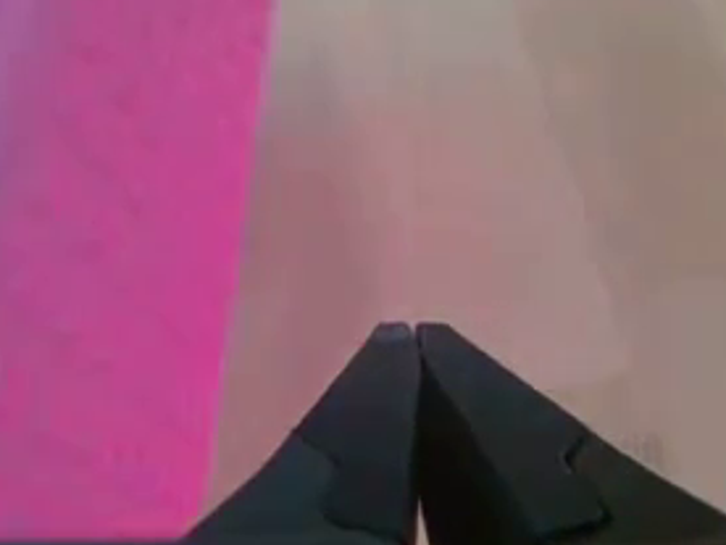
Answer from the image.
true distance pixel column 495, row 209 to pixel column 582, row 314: 4 cm
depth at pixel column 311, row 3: 33 cm
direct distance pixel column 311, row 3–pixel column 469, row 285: 15 cm
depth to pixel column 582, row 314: 22 cm
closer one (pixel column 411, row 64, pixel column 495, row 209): Pixel column 495, row 209
